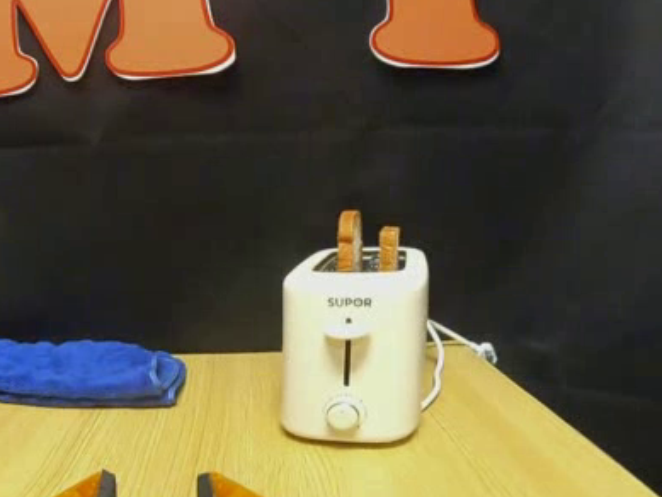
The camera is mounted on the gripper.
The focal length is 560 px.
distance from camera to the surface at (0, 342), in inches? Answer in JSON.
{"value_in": 24}
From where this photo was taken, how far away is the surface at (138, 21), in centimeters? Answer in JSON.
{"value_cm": 55}
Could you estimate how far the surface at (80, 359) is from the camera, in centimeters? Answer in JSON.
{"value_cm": 59}
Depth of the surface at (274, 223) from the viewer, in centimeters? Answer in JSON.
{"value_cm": 63}
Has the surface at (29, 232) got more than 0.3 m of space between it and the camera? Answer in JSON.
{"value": true}
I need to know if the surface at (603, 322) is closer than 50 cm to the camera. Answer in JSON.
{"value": false}
